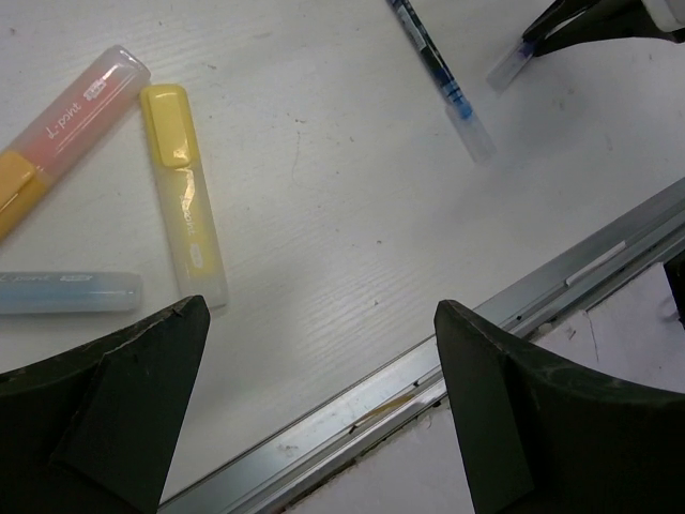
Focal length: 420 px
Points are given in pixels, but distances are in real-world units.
Euclidean distance point (148, 401) to point (635, 140) ... 40 cm.
point (231, 57) → point (417, 106) length ... 12 cm.
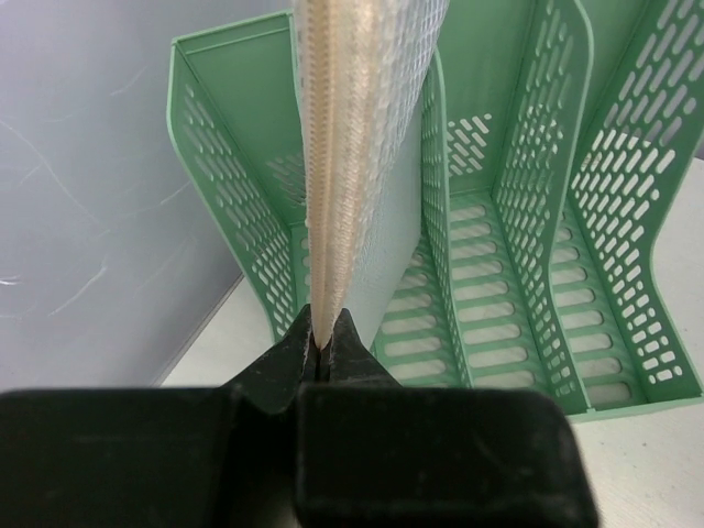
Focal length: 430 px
Euclidean distance point (94, 286) to point (178, 46) ... 23 cm.
point (44, 87) → point (158, 136) length ... 10 cm.
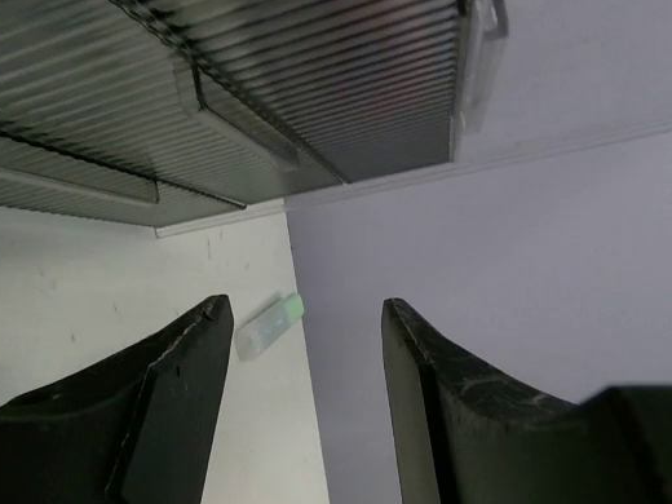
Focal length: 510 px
Euclidean distance point (283, 346) to point (587, 350) ... 31 cm.
point (306, 335) → point (499, 203) length ... 26 cm.
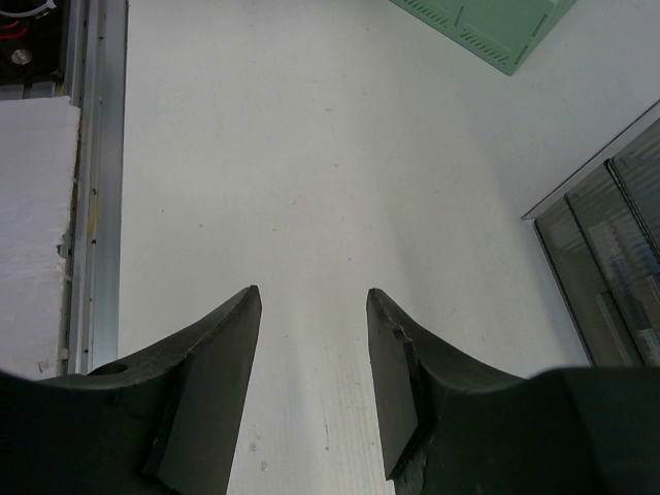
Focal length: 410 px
Euclidean distance point (606, 182) to point (368, 85) ... 25 cm.
point (335, 475) → point (495, 78) length ... 43 cm.
